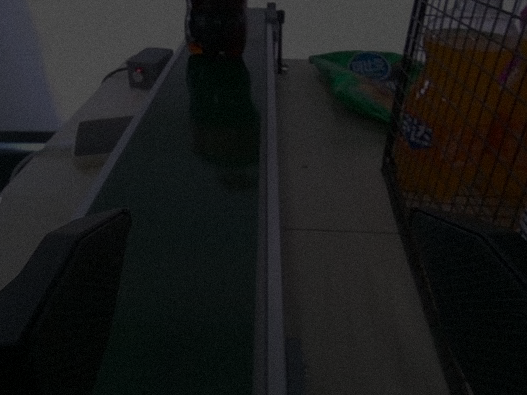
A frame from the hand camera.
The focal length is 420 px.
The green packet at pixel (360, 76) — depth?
About 47.0 cm

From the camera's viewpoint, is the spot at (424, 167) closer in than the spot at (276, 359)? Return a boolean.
False

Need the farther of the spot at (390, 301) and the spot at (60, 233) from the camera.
The spot at (390, 301)

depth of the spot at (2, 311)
About 5.9 cm

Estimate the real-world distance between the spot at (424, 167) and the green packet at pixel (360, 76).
About 19.2 cm

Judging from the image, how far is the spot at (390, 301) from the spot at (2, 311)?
About 23.4 cm

